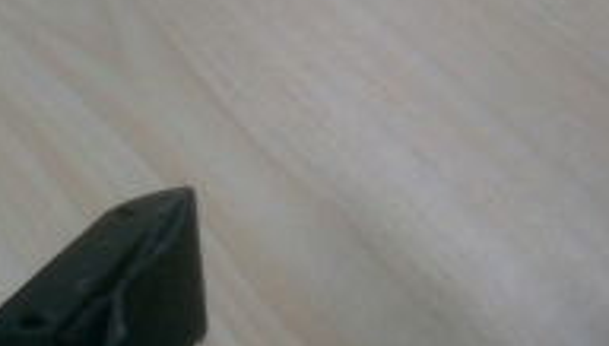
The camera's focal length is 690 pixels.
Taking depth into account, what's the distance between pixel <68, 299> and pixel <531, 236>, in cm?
8.8 cm.
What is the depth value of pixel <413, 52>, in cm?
15.3 cm.
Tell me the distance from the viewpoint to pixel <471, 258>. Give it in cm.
12.9 cm.
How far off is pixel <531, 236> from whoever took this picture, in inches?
5.1 in.
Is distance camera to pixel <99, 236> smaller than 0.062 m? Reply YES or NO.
NO.
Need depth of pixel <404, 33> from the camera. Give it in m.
0.156 m.
